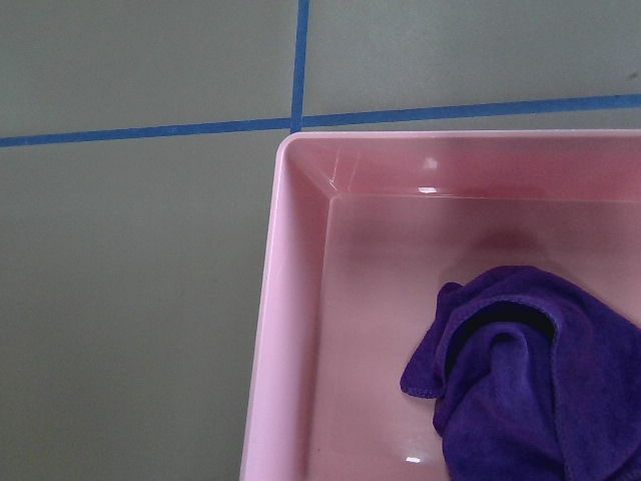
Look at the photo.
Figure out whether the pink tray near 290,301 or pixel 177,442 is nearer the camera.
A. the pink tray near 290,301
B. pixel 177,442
A

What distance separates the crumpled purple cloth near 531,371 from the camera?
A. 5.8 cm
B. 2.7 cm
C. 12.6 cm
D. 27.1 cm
D

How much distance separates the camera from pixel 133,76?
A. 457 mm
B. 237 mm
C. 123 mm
A

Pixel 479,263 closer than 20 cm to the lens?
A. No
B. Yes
A

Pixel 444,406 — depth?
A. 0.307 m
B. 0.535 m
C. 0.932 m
A

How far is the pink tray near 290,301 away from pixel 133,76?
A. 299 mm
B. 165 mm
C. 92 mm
A

